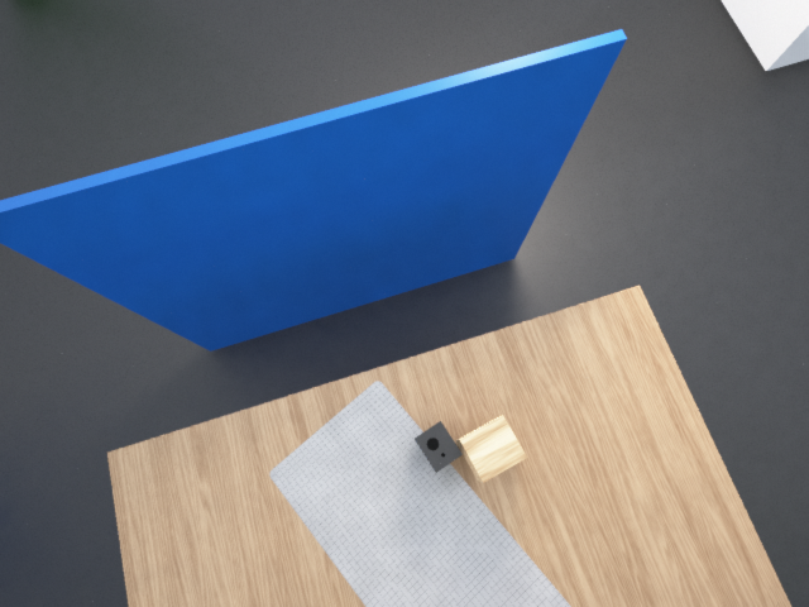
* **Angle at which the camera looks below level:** 73°
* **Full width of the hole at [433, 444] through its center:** 2.1 centimeters
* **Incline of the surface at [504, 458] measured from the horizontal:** 0°
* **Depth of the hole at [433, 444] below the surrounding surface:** 2.1 centimeters
